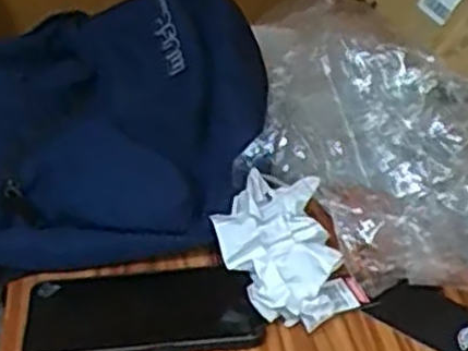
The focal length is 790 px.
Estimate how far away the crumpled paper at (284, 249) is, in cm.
58.2
